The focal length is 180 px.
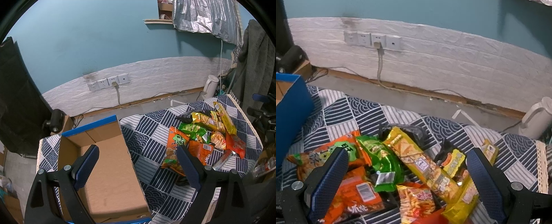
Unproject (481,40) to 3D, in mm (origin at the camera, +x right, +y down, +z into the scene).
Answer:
(304, -319, 698)

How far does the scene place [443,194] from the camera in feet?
0.97

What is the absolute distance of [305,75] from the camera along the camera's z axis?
1038 mm

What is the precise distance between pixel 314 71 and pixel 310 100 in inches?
34.41

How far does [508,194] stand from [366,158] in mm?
320

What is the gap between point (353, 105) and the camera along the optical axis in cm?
43.6

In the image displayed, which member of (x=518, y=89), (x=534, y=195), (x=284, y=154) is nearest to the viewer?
(x=534, y=195)

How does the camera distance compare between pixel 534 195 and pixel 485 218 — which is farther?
pixel 485 218

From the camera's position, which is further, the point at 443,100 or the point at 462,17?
the point at 443,100

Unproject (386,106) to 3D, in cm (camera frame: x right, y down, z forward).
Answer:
(-6.9, -1.3, 43.8)

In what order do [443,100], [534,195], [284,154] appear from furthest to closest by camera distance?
[443,100] → [284,154] → [534,195]

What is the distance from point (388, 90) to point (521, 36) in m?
0.78

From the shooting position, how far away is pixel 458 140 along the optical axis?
0.40 m

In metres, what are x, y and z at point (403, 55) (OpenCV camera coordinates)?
(-0.052, -0.296, 0.876)

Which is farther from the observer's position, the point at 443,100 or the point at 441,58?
the point at 443,100

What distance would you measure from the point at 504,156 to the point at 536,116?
516 mm

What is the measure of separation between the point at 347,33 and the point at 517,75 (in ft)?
3.07

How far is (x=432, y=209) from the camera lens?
0.919 ft

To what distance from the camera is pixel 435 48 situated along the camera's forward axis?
0.80m

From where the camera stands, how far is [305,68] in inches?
40.34

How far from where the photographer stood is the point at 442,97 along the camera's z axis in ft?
3.29

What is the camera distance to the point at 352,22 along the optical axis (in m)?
0.80

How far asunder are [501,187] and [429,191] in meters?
0.25
